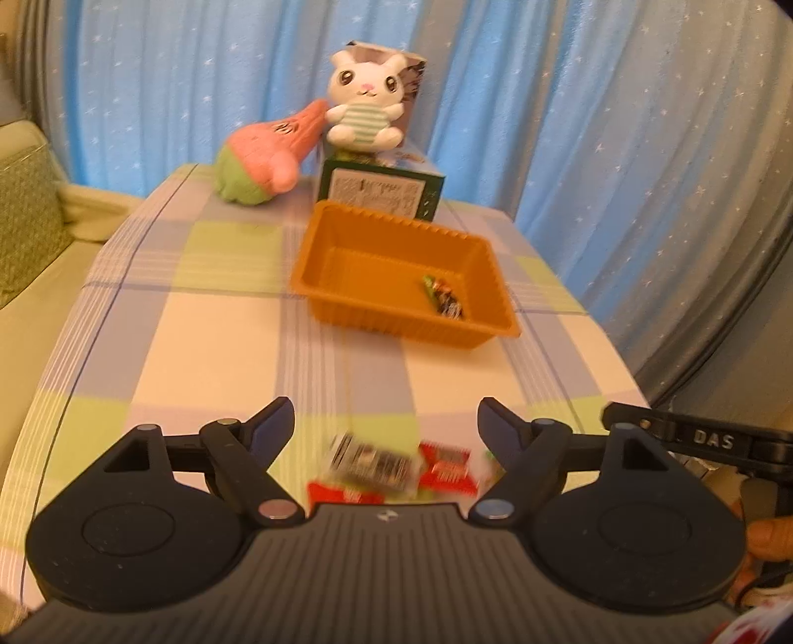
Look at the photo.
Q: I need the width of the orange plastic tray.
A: 26.9cm
